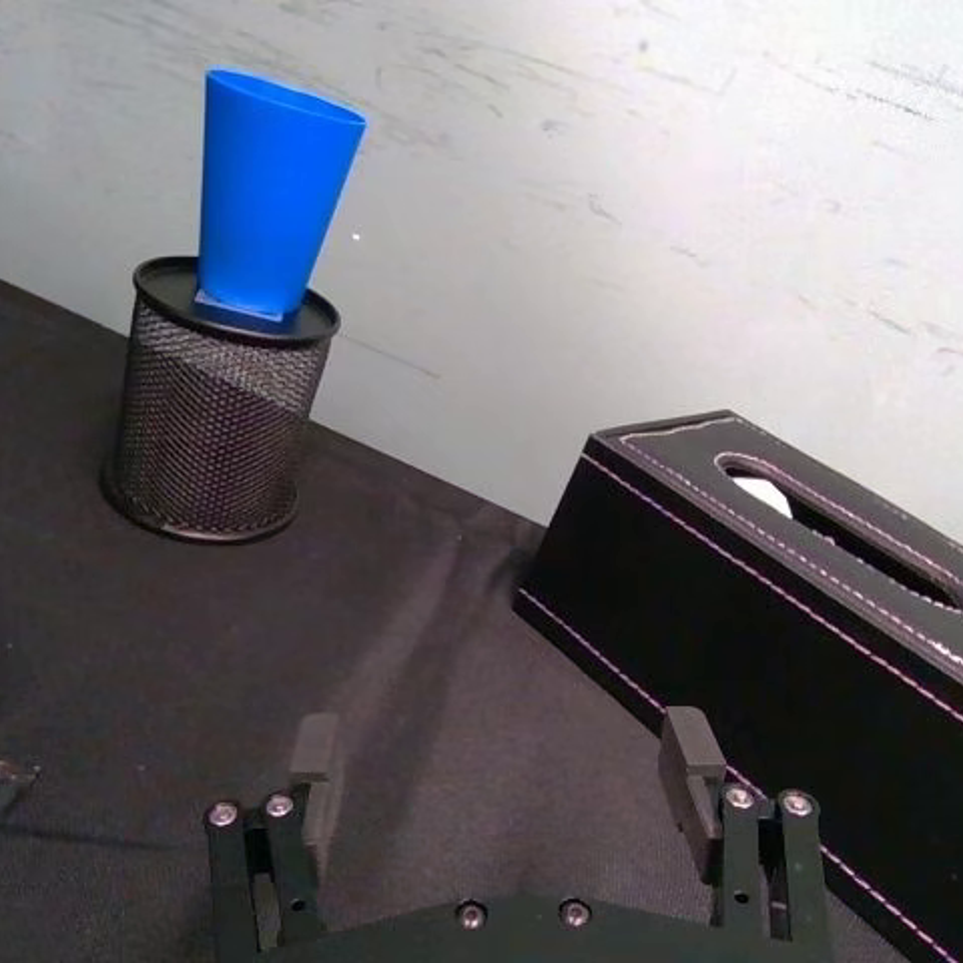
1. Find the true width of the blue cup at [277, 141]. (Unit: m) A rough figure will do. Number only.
0.05
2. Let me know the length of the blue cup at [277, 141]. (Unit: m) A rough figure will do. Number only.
0.09
